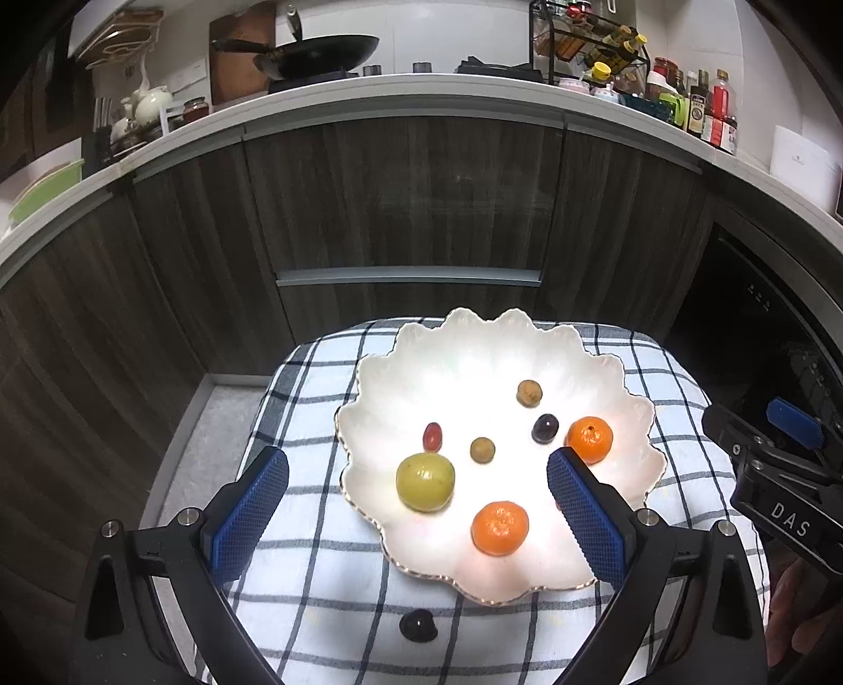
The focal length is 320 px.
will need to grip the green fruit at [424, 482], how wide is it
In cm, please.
4.5
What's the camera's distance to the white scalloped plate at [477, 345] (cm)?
34.9
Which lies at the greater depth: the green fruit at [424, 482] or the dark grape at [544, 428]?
dark grape
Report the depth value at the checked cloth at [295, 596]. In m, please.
0.197
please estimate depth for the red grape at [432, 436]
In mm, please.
291
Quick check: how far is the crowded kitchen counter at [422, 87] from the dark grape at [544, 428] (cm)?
51.4
